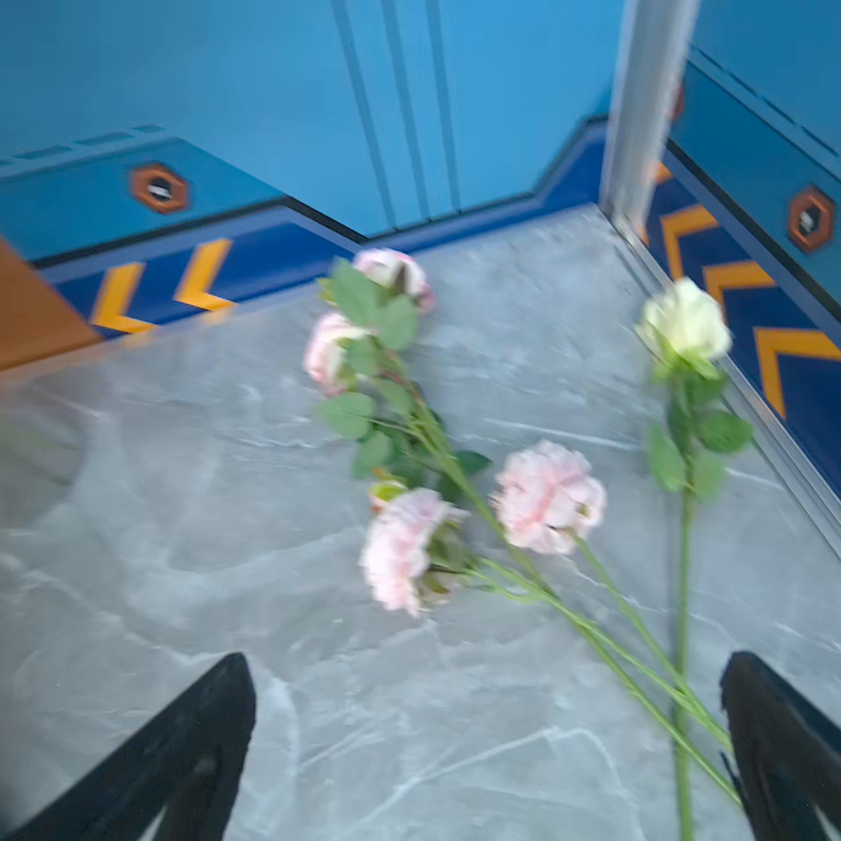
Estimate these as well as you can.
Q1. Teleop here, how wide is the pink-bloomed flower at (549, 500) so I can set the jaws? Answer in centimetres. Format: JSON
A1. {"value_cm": 7.5}

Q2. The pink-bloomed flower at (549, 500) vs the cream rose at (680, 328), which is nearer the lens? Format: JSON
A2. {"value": "pink-bloomed flower"}

